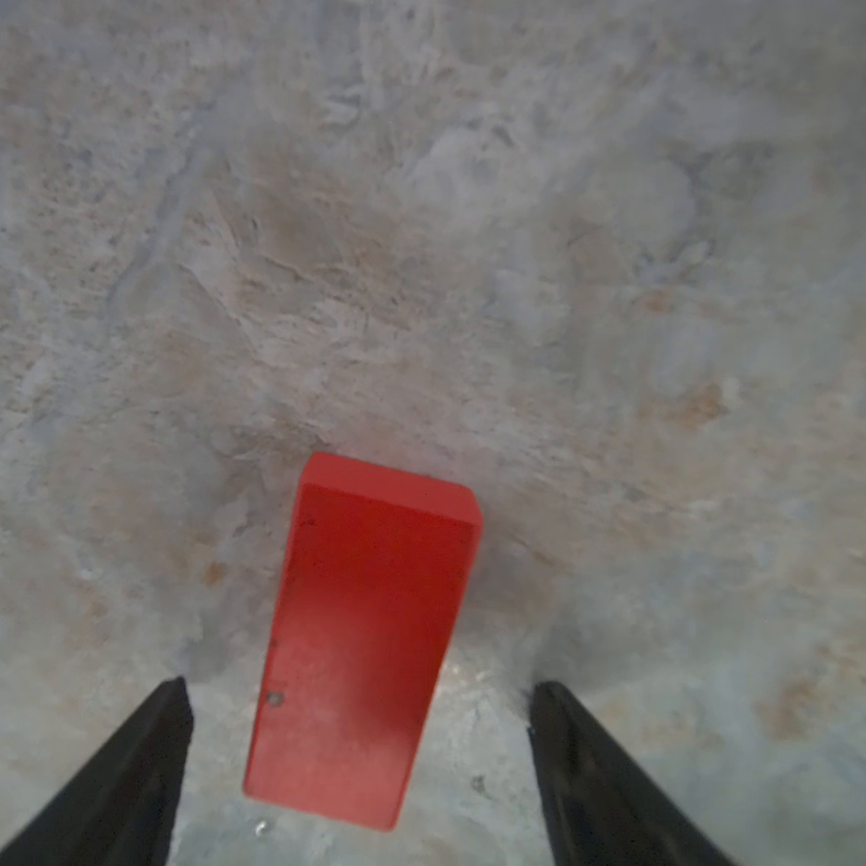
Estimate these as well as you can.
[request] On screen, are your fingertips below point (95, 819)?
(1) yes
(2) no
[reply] (2)
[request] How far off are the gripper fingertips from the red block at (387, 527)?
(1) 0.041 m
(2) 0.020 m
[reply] (1)
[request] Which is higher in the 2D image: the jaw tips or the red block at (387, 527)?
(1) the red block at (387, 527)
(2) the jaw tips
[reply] (1)
